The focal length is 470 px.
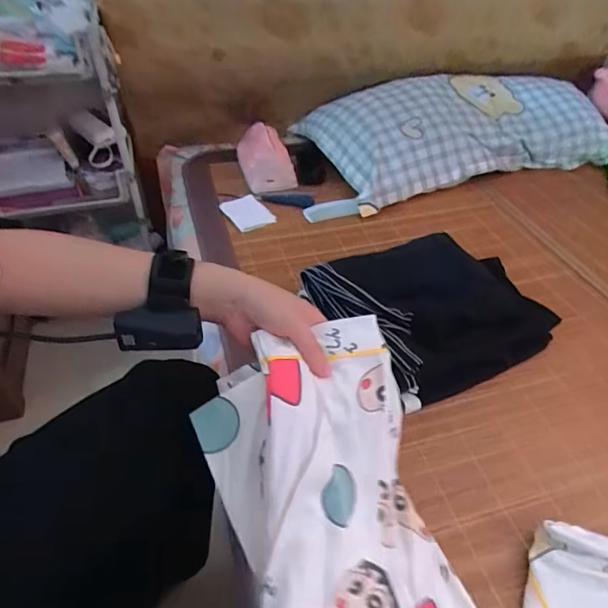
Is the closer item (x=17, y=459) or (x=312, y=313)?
(x=312, y=313)

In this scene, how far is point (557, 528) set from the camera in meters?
0.448

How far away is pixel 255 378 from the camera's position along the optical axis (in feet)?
1.282

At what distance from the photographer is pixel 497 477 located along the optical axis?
51.6cm

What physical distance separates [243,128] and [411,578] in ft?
2.856

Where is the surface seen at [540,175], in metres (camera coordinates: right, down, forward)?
(0.504, -0.275, 1.002)

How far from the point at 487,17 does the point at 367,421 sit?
96.4 centimetres

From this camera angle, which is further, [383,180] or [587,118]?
[587,118]

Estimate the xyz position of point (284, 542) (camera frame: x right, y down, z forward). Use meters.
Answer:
(-0.015, 0.185, 0.367)

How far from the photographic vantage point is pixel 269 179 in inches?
34.83

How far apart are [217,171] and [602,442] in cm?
76.9

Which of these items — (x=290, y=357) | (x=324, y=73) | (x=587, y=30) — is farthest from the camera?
(x=587, y=30)

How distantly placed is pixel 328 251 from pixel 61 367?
56.7 centimetres

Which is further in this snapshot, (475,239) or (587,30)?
(587,30)

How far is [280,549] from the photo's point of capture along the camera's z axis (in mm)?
366

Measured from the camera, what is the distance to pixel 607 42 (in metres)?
1.138

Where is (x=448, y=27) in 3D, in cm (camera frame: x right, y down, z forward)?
(29.6, -56.9, 96.2)

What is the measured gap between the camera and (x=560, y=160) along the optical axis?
101.3cm

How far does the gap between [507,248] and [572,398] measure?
1.021ft

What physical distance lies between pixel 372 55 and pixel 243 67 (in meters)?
0.263

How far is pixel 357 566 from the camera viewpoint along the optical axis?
16.21 inches

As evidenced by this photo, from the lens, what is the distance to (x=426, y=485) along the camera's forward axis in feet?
1.650

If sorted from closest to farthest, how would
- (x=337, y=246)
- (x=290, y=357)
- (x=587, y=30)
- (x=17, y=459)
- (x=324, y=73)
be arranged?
(x=290, y=357) < (x=17, y=459) < (x=337, y=246) < (x=324, y=73) < (x=587, y=30)
